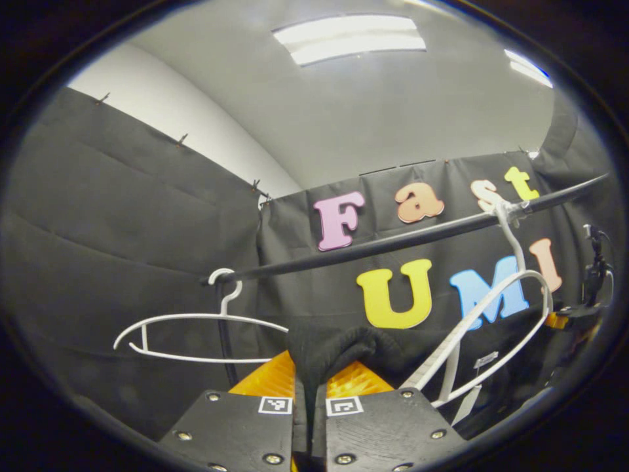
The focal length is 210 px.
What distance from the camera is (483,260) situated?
718mm

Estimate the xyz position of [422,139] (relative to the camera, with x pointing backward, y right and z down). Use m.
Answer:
(-2.009, 1.295, -1.292)

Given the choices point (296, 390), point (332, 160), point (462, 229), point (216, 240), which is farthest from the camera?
point (332, 160)

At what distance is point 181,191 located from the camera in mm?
846

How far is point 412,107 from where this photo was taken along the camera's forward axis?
1.648 metres

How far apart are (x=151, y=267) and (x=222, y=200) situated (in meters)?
0.616

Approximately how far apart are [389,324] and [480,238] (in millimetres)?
619

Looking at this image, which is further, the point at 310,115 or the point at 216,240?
the point at 310,115

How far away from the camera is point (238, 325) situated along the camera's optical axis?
86.0cm

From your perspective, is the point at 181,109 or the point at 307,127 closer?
the point at 181,109

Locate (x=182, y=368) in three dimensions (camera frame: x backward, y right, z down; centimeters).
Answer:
(-53.4, -50.9, 58.7)

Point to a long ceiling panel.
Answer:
(352,39)

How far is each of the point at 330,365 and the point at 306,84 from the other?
227.1 centimetres

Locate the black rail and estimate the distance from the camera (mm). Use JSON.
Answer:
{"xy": [407, 239], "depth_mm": 226}

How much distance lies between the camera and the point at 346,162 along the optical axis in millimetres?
2566

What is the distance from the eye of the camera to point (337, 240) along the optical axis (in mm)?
1079

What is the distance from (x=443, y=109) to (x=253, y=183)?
7.112ft

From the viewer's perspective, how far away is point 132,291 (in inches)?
19.43

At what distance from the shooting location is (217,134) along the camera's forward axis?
148.4cm
